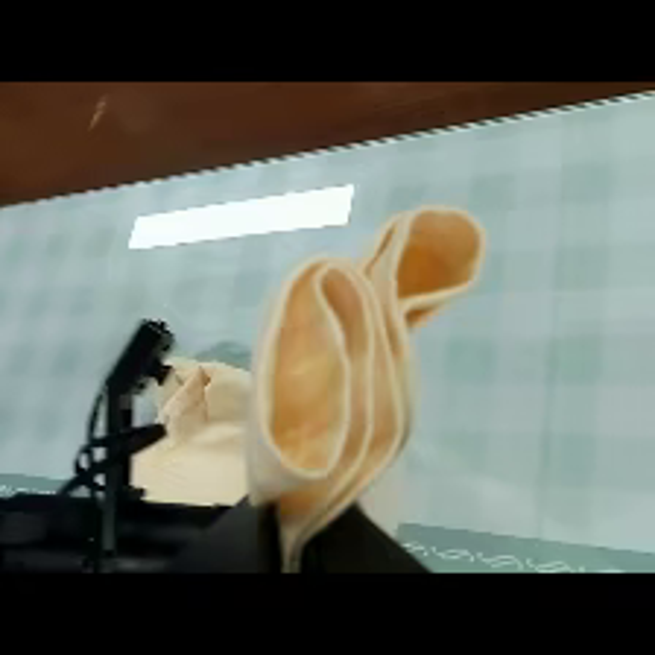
what is distance between the spot at (475,372) and the spot at (641,396)
Answer in inches. Reply in plain English.
=> Roughly 4.6 inches.
Depth to the spot at (21,352), please. Answer in inches. Reply in plain English.
=> Maybe 32.1 inches.
Who's closer to the camera, the spot at (68,308) or the spot at (551,481)? Reply in plain English.
=> Should be the spot at (551,481).
Estimate depth: the spot at (475,372). Answer in inches. Reply in plain English.
=> Roughly 21.0 inches.
